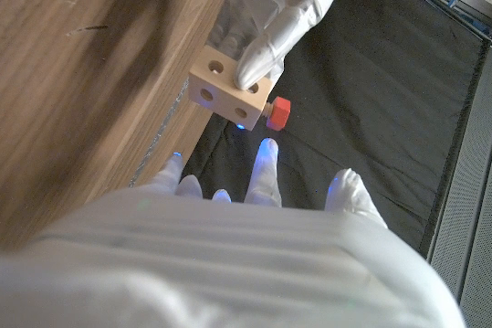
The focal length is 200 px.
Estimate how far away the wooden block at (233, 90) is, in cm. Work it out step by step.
Real size ≈ 6.0 cm
Opposite edges: (191, 68), (263, 106)
Size in pixels = sqrt((263 - 191)^2 + (106 - 68)^2) = 81 px
Depth = focal length * real size / size in pixels = 200 * 6.0 / 81 = 14.8 cm
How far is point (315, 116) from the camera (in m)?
0.679
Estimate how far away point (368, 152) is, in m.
0.687
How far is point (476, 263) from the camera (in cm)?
110.6
